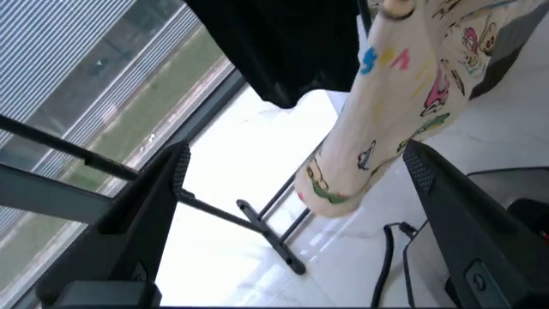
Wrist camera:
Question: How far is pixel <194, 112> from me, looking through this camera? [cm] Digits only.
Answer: 166.6

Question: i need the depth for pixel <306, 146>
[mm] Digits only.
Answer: 1273

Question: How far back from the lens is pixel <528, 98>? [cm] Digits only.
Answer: 90.6

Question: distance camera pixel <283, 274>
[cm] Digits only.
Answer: 108.7

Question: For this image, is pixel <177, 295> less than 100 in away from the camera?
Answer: Yes

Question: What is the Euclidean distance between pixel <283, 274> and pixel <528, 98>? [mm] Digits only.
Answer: 1041

